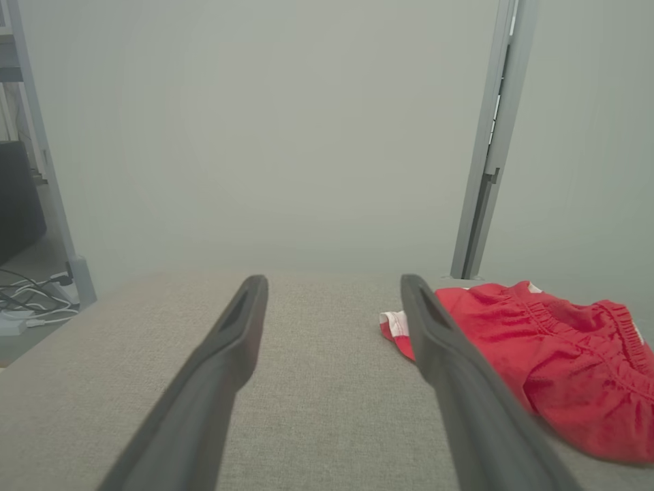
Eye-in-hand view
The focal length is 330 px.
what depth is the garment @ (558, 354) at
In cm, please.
About 23.1 centimetres.
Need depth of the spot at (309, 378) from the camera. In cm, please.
It's roughly 28.7 centimetres from the lens.
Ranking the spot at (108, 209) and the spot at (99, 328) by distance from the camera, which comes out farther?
I'd go with the spot at (108, 209).
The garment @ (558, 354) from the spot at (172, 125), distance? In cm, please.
It comes to 78.3 centimetres.
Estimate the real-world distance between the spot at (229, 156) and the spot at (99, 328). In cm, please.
Best guess: 47.4 centimetres.
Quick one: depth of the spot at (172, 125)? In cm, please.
The spot at (172, 125) sits about 73.3 centimetres away.
